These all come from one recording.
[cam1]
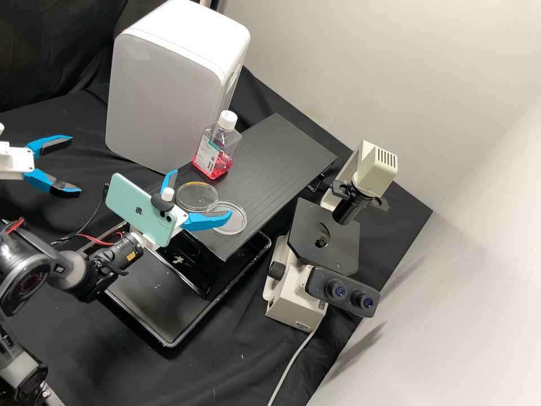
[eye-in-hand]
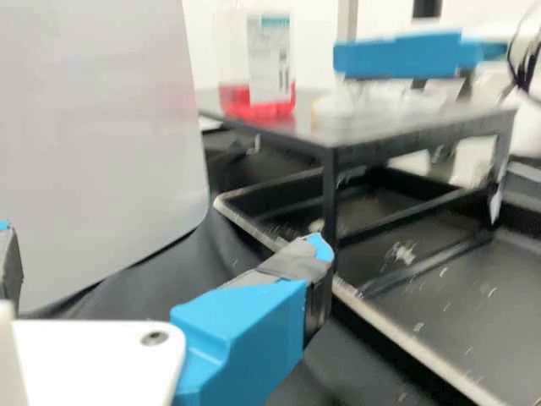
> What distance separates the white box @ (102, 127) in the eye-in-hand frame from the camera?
About 36 cm
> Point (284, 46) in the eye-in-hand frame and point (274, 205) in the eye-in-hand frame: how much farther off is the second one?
About 13 cm
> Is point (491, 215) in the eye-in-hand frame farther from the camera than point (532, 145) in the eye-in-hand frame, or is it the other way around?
Point (532, 145) in the eye-in-hand frame
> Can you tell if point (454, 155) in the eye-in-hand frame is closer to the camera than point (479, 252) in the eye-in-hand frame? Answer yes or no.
No
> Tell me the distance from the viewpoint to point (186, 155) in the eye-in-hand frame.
About 45 cm
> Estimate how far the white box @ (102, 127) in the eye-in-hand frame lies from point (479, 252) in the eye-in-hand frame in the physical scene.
About 41 cm
